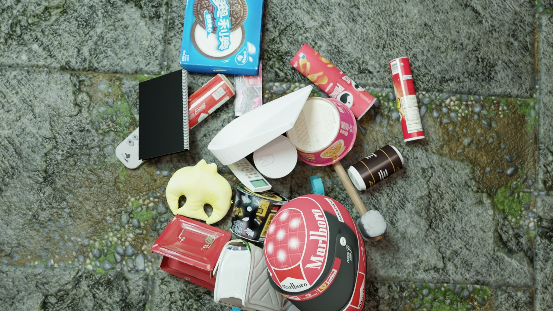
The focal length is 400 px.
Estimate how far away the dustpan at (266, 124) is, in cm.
92.5
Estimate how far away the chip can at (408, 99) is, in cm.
103.3
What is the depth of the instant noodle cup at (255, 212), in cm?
96.9
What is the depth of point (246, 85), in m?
1.030
